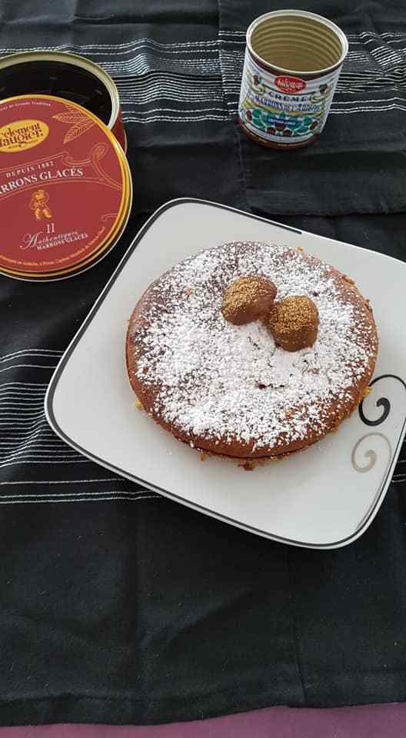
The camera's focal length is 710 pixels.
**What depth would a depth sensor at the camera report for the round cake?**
About 0.501 m.

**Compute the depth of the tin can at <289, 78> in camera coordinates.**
About 0.567 m.

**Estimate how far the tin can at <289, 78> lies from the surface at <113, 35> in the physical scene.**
About 0.243 m.

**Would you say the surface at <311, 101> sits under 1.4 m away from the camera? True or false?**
True.

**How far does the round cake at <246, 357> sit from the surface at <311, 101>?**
About 0.238 m.

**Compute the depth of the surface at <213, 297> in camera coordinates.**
About 0.523 m.

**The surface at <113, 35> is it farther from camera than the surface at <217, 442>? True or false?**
True.

